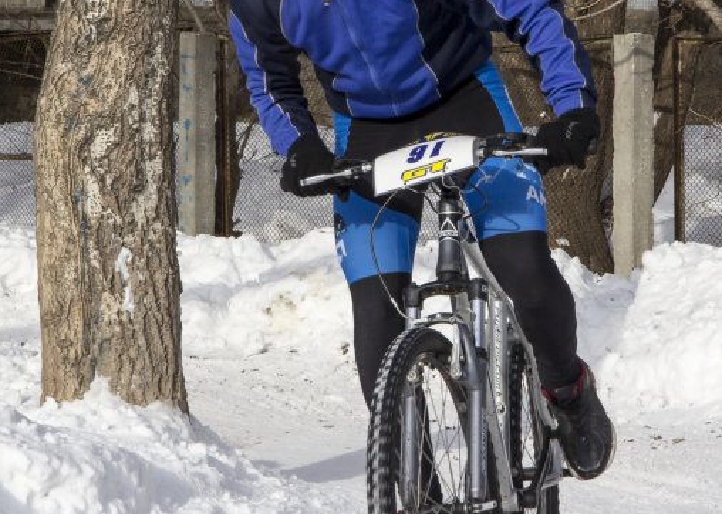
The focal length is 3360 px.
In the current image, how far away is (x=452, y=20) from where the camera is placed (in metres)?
8.66

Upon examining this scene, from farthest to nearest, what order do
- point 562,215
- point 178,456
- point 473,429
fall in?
point 562,215 → point 178,456 → point 473,429

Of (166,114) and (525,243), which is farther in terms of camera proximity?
(166,114)

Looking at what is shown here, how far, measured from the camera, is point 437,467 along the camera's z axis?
7532mm

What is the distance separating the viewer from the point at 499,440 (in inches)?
302

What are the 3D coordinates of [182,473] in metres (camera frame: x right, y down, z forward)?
(-0.59, 0.72, 11.13)

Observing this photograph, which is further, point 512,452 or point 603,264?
point 603,264

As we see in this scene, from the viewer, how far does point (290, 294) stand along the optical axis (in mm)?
19005

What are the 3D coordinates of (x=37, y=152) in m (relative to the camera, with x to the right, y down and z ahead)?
(-1.20, -0.39, 12.49)

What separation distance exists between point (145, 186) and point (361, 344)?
400 cm

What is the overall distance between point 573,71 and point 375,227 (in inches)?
30.2

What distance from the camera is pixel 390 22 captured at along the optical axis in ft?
27.6

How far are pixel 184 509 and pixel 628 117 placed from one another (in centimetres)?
962

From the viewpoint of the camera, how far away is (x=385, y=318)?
848 cm

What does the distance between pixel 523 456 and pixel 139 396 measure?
4.21 metres

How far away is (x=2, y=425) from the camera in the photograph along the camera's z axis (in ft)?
34.3

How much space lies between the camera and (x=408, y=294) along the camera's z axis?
771 cm

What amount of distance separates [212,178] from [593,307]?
4932 millimetres

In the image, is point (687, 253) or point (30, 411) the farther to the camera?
point (687, 253)

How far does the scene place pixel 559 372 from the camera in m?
8.75

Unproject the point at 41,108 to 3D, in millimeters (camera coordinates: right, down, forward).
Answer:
(-1193, -555, 12556)

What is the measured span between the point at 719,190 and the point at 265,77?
16.2m

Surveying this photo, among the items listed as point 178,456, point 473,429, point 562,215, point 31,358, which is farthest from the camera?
point 562,215
